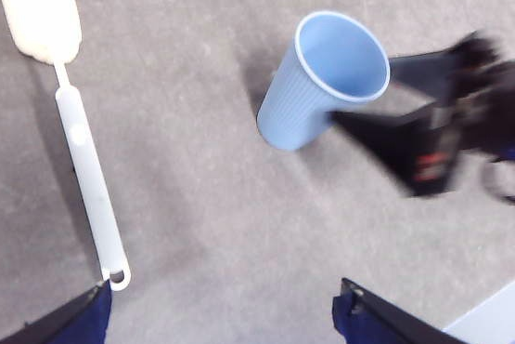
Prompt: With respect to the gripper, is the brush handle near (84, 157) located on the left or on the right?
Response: The brush handle near (84, 157)? left.

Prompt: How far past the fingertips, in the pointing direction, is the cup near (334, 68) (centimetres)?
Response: 29.2 centimetres.

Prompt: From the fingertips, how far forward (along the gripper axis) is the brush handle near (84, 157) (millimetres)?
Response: Roughly 217 millimetres.

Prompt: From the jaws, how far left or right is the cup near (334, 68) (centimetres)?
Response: Looks like 9.6 centimetres right.

